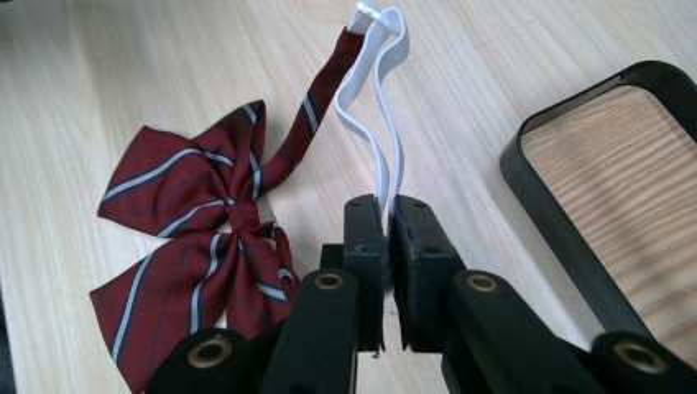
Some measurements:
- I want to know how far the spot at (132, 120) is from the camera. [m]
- 0.232 m.
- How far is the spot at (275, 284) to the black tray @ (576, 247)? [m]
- 0.148 m.
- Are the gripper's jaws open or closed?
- Nearly closed
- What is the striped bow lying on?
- A light wood-grain surface
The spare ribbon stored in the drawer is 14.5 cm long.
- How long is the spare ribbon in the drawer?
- 14.5 cm
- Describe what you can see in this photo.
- A black gripper reaches in from the bottom of the view over a light wood-grain surface, with a white elastic strap at its fingertips. The strap is attached to a dark red striped bow tie on the left. On the right is part of a black-rimmed tray with a wood-look base.
